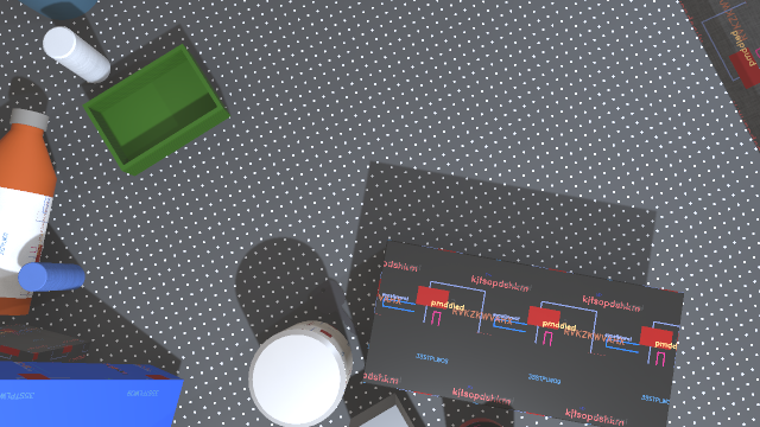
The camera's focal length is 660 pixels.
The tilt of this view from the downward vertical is 6°.
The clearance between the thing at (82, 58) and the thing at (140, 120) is 24 millimetres.
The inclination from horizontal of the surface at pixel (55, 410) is 59°.
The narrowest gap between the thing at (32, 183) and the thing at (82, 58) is 46 millimetres.
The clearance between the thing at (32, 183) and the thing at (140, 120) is 32 millimetres.
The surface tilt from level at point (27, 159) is 49°.
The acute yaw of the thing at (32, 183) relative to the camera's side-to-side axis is 81°.
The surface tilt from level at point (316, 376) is 0°.
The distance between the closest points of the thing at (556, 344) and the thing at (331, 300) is 12 millimetres.
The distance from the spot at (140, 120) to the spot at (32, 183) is 111 millimetres.
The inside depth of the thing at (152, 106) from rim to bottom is 27 millimetres.
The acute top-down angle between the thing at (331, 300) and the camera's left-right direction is 53°.
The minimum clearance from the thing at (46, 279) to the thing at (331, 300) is 212 millimetres.
